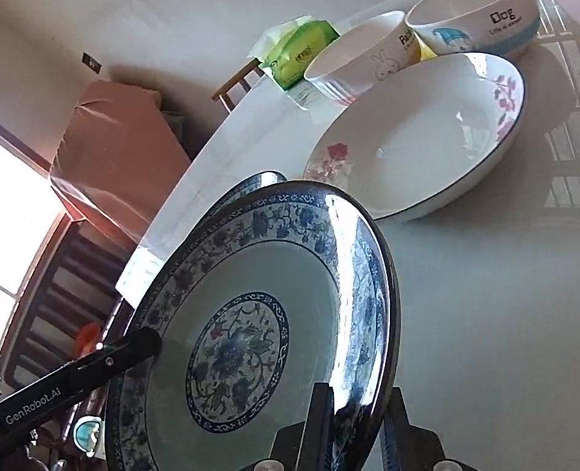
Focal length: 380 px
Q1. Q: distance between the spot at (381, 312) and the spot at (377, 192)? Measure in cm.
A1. Close to 14.9 cm.

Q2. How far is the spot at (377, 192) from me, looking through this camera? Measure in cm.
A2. The depth is 24.9 cm.

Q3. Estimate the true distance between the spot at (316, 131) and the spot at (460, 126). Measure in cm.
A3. approx 18.7 cm

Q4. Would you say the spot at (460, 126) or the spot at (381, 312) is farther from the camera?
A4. The spot at (460, 126) is further.

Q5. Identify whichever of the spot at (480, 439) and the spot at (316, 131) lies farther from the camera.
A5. Farther: the spot at (316, 131)

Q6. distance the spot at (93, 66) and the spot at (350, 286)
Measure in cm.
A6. Looks like 297.6 cm.

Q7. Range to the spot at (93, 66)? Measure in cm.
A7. 234.9 cm or so.

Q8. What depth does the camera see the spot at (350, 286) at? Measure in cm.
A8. 14.0 cm or so.

